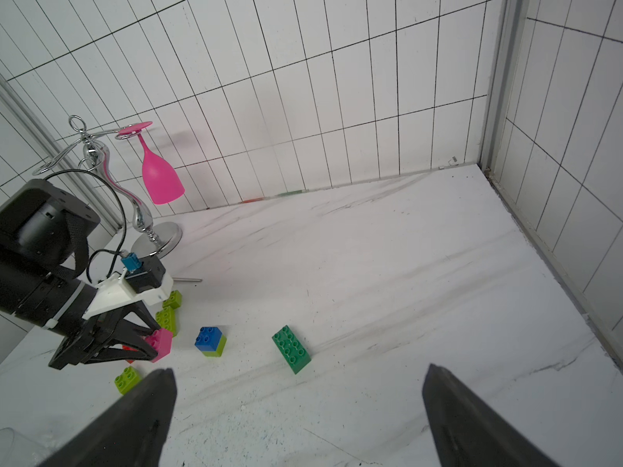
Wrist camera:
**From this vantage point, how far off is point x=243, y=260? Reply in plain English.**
Estimated at 605 mm.

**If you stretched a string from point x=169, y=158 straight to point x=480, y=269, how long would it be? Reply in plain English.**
It comes to 804 mm.

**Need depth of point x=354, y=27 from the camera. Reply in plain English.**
Looks like 523 mm.

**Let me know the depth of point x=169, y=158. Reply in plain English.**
Roughly 749 mm from the viewpoint.

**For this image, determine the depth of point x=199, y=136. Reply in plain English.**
Its depth is about 698 mm.

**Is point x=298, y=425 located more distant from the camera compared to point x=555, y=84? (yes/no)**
No

